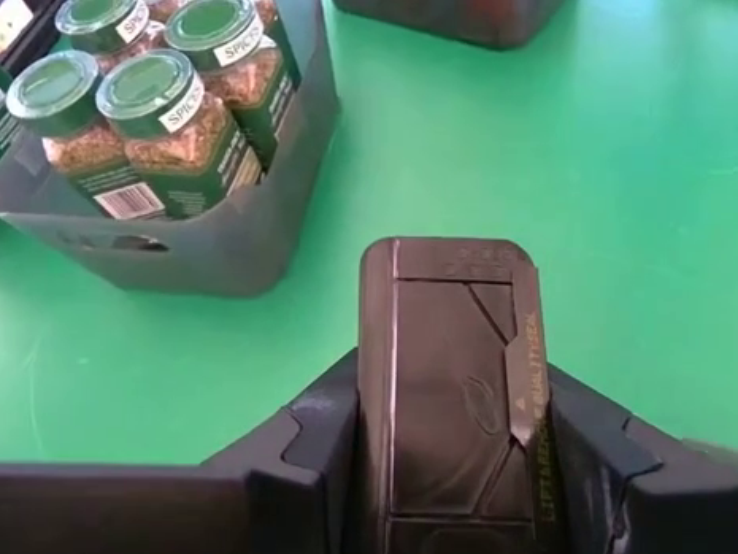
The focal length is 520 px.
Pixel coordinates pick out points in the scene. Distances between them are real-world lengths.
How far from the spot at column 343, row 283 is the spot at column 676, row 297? The vector from the spot at column 676, row 297 to the spot at column 343, row 283 has a length of 0.171 m.
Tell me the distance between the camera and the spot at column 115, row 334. The distance between the lens and the spot at column 115, row 334 is 0.299 m.
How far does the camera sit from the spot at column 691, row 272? The z-distance from the camera to the spot at column 691, row 272 is 0.254 m.
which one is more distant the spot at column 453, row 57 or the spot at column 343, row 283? As for the spot at column 453, row 57 and the spot at column 343, row 283, the farther away is the spot at column 453, row 57.
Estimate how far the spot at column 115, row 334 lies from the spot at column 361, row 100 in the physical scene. The straight-line distance between the spot at column 361, row 100 and the spot at column 115, row 334 is 0.220 m.
